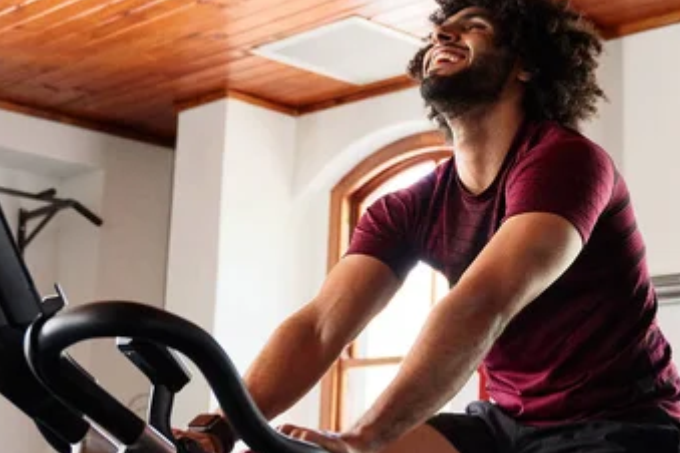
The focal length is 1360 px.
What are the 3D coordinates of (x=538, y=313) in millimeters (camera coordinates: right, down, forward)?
(298, 131, 2019)

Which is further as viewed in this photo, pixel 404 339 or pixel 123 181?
pixel 123 181

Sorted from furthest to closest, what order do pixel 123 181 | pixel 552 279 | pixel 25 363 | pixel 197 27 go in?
1. pixel 123 181
2. pixel 197 27
3. pixel 552 279
4. pixel 25 363

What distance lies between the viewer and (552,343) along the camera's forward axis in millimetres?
2009

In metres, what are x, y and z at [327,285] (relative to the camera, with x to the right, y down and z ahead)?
(-0.02, 0.09, 2.17)

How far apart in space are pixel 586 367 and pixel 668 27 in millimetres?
2890

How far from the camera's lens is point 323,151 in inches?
233

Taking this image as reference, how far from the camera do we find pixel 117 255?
21.5ft

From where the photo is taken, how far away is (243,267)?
5833 mm

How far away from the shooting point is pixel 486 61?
2168mm

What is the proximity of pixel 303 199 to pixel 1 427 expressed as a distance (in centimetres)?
185

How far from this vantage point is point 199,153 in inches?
235

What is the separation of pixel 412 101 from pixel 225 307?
1.17 m

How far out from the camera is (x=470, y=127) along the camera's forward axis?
2150mm

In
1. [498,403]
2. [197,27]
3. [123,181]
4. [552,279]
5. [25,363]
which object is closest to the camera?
[25,363]

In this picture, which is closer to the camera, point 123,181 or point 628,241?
point 628,241

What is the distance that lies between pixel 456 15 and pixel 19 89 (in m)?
4.21

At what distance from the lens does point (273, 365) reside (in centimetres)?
202

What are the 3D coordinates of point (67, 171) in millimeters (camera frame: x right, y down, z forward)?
(-1314, -264, 6661)

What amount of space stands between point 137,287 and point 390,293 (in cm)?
455

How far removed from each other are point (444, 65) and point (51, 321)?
99 centimetres

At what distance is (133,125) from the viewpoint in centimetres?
663

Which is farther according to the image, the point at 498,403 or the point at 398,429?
the point at 498,403
